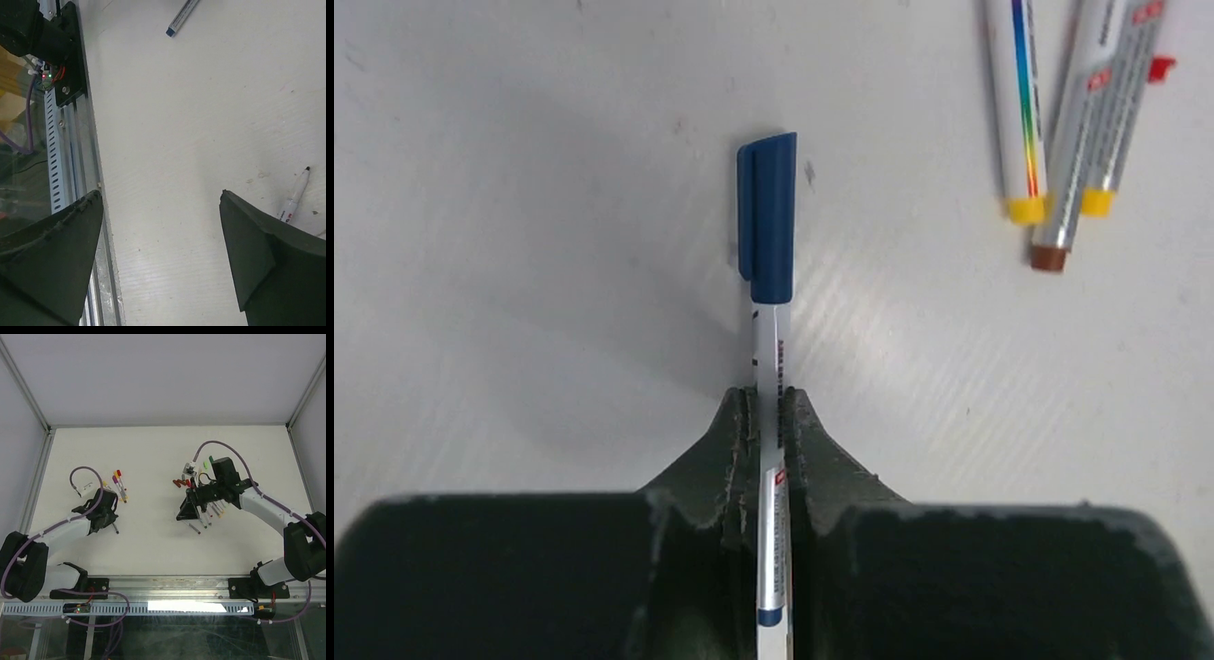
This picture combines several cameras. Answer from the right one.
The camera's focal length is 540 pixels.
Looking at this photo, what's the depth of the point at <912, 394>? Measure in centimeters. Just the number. 16.4
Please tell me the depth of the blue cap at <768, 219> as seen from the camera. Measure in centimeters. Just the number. 13.1
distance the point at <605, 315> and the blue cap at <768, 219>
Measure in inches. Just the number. 1.9
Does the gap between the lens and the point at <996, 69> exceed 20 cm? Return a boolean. False
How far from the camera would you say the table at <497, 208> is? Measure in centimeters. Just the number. 12.7
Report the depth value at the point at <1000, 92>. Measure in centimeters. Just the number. 13.9
